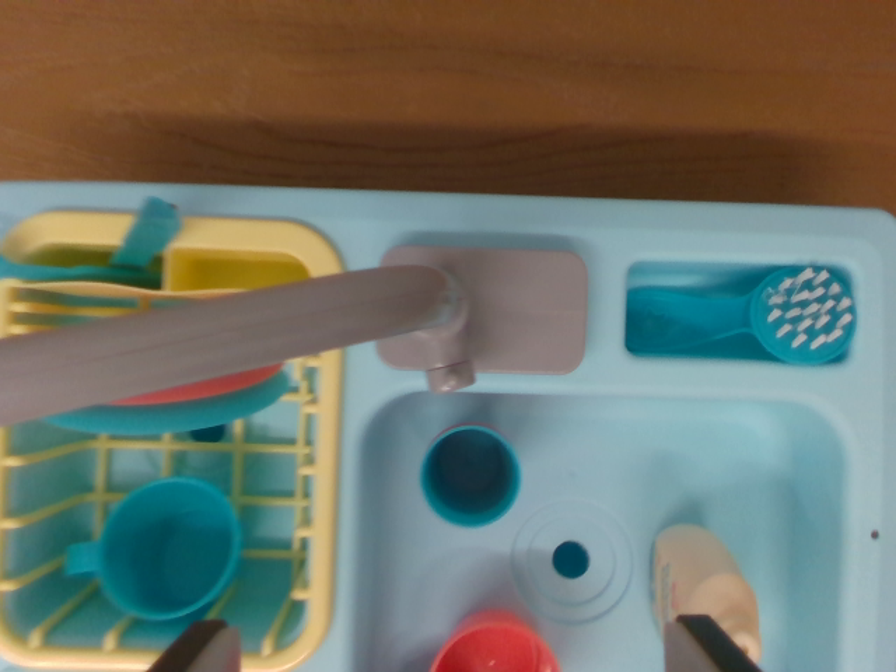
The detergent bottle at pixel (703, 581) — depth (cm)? roughly 34 cm
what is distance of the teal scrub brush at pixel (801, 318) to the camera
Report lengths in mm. roughly 344 mm
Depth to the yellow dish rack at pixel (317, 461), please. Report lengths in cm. roughly 34 cm
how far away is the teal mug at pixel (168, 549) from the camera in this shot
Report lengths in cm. roughly 41 cm
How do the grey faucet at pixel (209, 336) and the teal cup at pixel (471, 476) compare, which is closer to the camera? the grey faucet
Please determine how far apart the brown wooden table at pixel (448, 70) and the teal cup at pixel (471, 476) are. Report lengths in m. roughly 0.21 m
